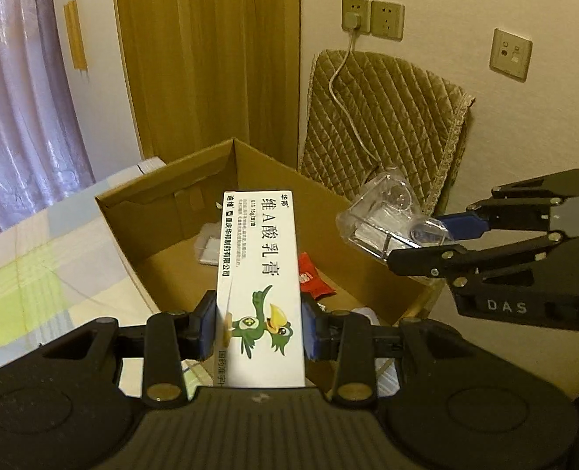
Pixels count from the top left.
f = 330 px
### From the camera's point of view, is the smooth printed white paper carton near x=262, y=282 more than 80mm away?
yes

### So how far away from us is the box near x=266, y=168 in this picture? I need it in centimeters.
Maybe 40.3cm.

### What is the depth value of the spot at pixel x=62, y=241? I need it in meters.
0.453m or so.

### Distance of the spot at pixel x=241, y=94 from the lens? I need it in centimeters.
Its depth is about 73.8cm.

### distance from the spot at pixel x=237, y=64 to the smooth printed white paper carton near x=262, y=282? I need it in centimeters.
Just about 69.2cm.

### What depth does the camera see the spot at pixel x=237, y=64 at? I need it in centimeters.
The depth is 68.4cm.

